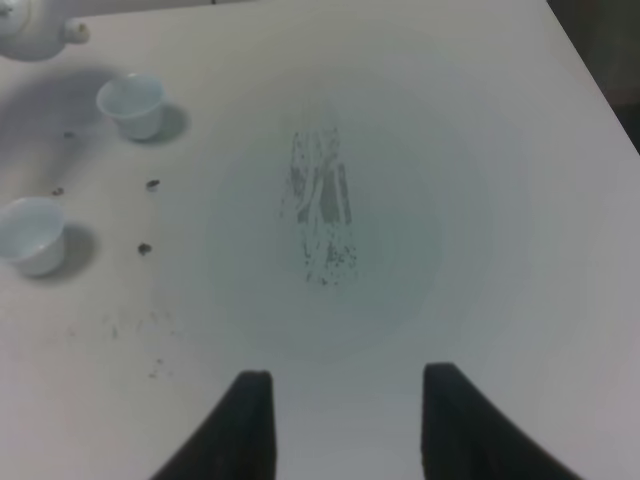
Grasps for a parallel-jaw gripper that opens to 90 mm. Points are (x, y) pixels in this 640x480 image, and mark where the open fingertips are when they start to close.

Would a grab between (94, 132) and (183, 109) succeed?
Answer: Yes

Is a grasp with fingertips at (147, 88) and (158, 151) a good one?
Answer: Yes

